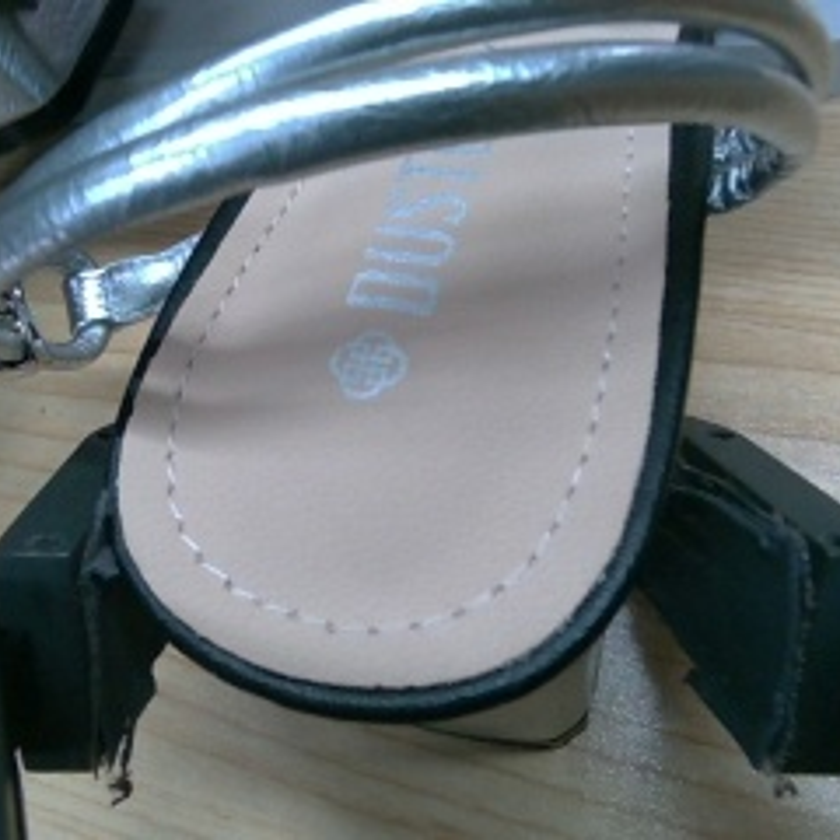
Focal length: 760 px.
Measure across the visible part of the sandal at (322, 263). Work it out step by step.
Actual span ≈ 5.2 cm
Opposite edges: (53, 152), (680, 412)
Span in pixels = √((680 - 53)² + (412 - 152)²) = 679 px
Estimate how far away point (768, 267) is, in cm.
12.3
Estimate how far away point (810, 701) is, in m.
0.064
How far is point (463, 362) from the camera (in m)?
0.070
